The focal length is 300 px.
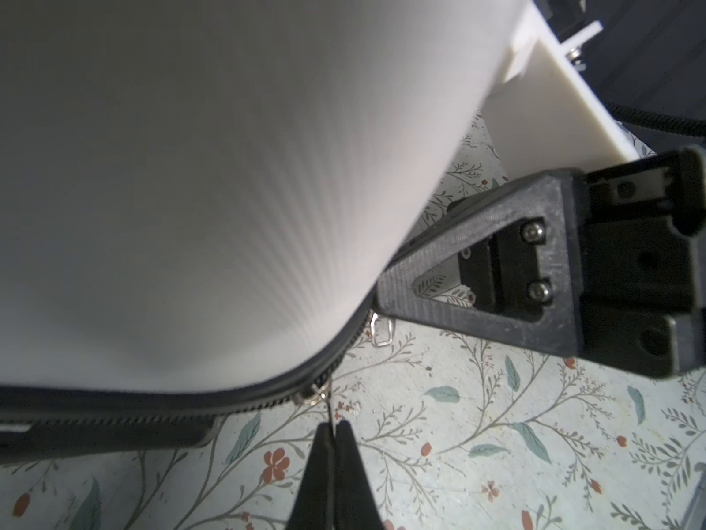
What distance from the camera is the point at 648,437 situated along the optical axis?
24.1 cm

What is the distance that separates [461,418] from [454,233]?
0.145 meters

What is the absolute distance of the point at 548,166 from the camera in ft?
0.462

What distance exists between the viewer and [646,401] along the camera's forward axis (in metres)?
0.255

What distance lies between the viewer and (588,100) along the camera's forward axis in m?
0.118

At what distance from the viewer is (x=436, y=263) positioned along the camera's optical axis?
114 mm

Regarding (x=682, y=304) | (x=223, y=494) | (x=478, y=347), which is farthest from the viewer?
(x=478, y=347)

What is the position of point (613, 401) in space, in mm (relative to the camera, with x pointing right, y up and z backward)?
(202, -99, -246)

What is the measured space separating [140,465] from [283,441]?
0.239ft

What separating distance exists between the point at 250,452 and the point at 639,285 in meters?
0.188

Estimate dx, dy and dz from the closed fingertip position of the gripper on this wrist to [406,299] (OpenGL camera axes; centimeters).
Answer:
(2.7, 3.9, -1.9)

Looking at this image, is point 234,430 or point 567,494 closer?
point 234,430

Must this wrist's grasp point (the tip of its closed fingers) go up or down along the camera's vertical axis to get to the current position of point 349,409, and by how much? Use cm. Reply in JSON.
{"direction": "down", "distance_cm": 3.4}

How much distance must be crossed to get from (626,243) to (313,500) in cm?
12.7

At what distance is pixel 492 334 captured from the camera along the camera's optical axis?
117 mm

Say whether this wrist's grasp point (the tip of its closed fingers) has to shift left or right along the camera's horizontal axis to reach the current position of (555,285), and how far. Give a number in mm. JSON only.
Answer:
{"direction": "right", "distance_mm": 83}

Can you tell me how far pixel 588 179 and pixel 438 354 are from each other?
0.137m

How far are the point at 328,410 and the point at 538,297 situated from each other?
12.6 centimetres

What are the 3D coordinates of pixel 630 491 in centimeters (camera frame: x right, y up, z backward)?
(18.9, -14.5, -21.7)

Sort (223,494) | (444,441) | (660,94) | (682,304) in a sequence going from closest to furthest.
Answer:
(682,304), (223,494), (444,441), (660,94)

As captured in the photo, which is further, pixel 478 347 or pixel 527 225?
pixel 478 347

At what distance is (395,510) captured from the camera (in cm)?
17.0

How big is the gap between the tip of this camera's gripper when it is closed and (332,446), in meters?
0.016

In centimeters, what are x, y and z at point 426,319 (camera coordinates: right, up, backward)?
(2.7, -1.9, -11.5)

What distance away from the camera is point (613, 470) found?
221mm

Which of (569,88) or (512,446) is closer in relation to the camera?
(569,88)

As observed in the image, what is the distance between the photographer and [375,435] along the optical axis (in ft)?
0.606
